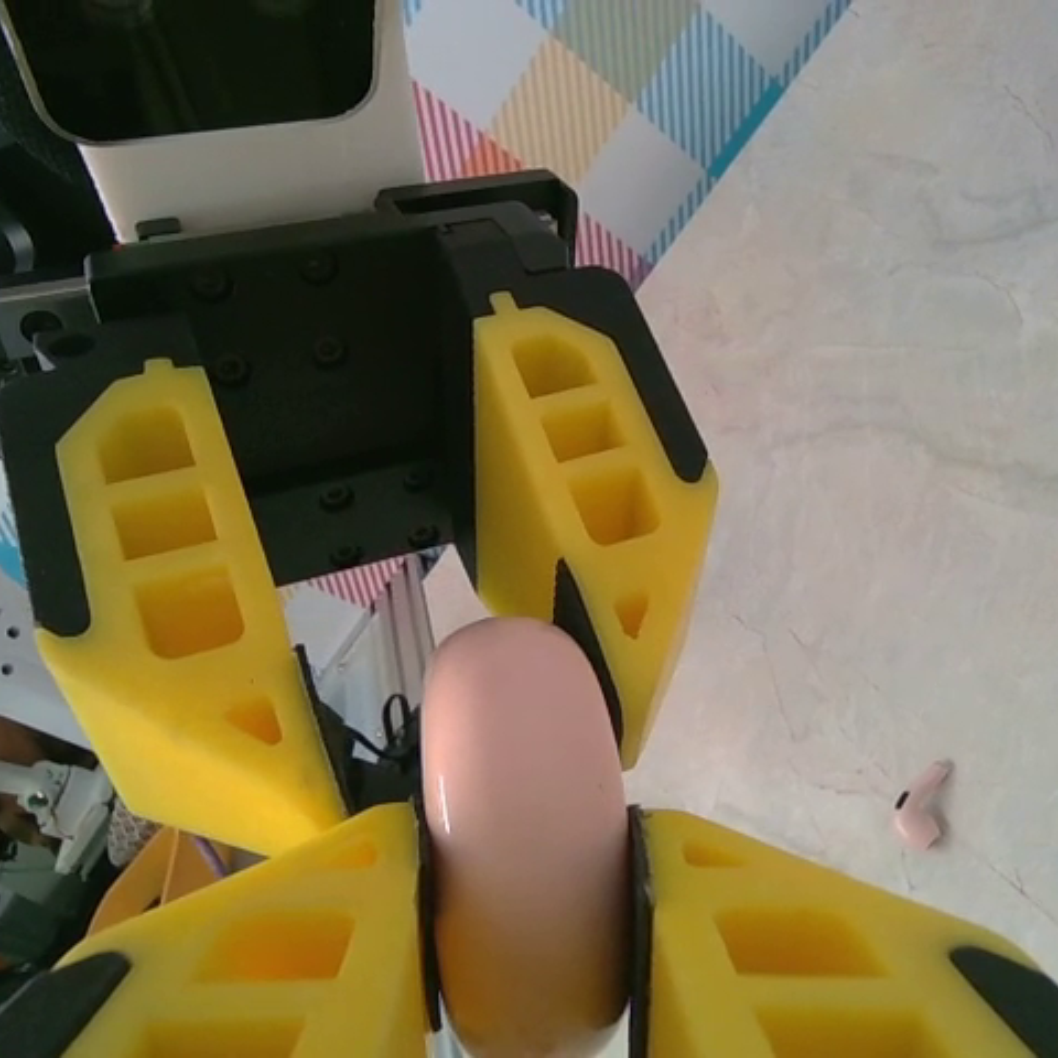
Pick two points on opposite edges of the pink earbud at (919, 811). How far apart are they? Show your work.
Real size ≈ 2.8 cm
Edge pixels: (914, 846), (925, 770)
Size in the image = √((925 − 914)² + (846 − 770)²) = 77 px
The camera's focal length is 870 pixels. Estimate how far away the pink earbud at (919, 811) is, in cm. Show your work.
Distance = focal length × real size ÷ size in the image = 870 × 2.8 ÷ 77 = 31.6 cm
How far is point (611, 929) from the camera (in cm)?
7.9
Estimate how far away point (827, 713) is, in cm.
37.7
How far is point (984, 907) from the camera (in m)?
0.291
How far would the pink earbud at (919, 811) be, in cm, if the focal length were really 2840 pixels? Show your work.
Distance = focal length × real size ÷ size in the image = 2840 × 2.8 ÷ 77 = 103.3 cm
